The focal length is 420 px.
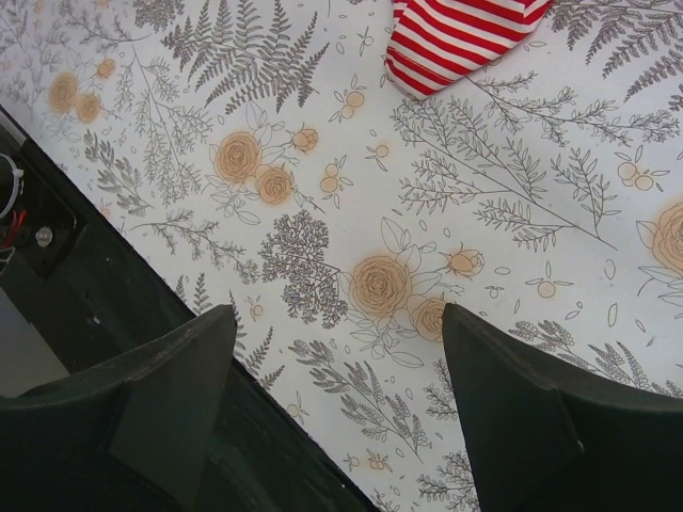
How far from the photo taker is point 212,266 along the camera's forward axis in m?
0.317

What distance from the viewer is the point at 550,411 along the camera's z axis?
0.236 feet

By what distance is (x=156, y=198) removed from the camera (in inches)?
13.47

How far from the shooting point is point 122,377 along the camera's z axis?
0.268 ft

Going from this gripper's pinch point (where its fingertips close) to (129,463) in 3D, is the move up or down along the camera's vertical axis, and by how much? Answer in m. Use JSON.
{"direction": "down", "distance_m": 0.018}

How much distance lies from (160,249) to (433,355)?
8.96 inches

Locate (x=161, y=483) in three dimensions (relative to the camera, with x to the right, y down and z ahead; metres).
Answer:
(-0.039, 0.048, 0.090)

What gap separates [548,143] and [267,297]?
20.5 cm

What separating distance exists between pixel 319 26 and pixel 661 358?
29.9cm

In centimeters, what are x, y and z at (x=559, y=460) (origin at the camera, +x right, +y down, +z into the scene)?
(3.6, 3.3, 6.9)

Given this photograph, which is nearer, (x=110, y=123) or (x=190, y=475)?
(x=190, y=475)

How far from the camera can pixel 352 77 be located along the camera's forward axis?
0.289m

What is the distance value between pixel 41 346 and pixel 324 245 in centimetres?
29.1

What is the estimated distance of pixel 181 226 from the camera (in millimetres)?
330

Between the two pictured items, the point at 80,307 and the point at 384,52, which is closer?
the point at 384,52

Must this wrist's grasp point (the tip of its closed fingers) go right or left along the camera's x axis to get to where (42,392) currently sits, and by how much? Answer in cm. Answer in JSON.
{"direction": "left", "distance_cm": 5.1}

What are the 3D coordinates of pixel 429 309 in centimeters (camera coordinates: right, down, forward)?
(5.4, 3.0, 25.8)

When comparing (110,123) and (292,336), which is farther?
(110,123)

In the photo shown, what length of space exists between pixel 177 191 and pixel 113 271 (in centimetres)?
9.2

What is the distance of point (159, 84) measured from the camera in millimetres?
351

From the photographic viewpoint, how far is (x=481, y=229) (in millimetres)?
251

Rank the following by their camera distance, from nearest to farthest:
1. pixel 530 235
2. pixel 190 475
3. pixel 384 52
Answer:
pixel 190 475 < pixel 530 235 < pixel 384 52

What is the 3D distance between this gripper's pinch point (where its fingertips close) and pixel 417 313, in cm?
12.2

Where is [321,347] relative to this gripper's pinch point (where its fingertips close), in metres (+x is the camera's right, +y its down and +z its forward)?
(-0.012, 0.039, 0.132)

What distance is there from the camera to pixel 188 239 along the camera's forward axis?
32.7 cm

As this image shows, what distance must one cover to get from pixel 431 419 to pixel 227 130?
25.2cm

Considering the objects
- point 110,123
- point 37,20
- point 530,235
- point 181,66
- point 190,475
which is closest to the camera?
point 190,475
